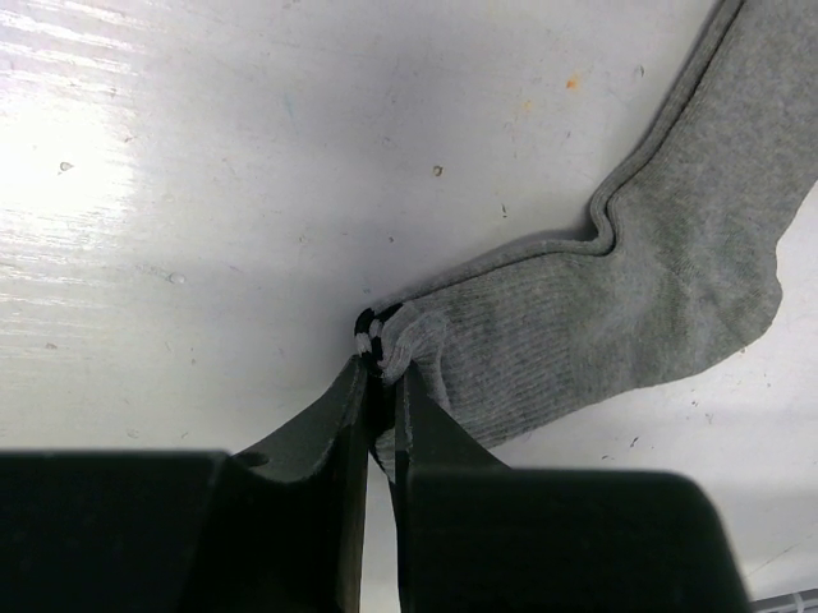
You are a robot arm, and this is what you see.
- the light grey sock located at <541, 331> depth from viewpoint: 0.174 m.
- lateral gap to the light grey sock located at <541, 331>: Right 0.052 m.
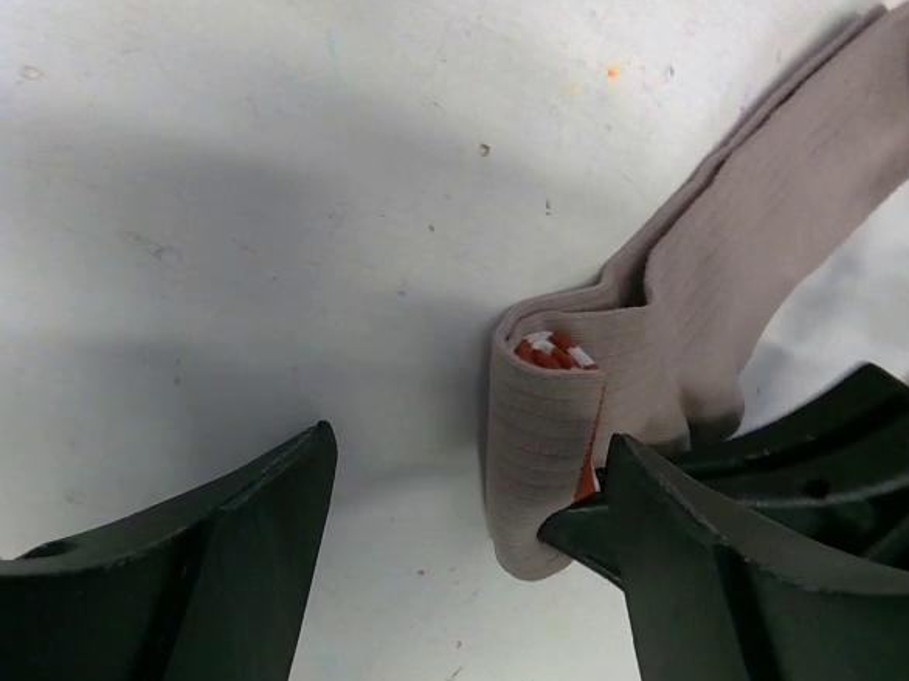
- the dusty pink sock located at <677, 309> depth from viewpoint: 0.201 m.
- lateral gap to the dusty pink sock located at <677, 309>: Right 0.066 m.
